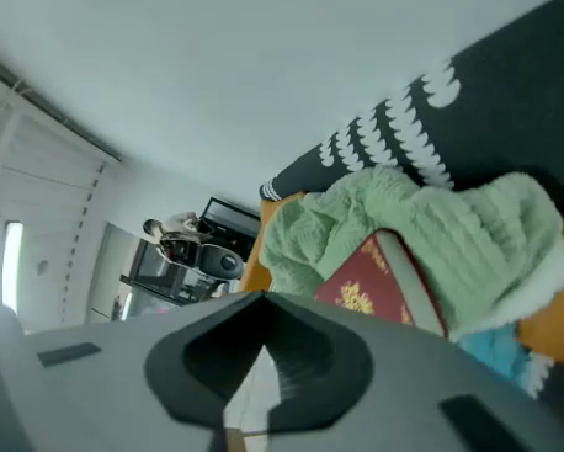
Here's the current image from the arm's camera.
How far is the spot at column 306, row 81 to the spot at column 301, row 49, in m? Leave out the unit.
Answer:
0.059
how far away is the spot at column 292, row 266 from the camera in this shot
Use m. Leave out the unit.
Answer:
0.529
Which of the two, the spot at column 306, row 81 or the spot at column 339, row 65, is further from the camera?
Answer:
spot at column 306, row 81
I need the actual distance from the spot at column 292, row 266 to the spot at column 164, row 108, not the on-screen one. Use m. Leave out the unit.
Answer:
0.661
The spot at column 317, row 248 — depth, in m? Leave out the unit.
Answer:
0.443
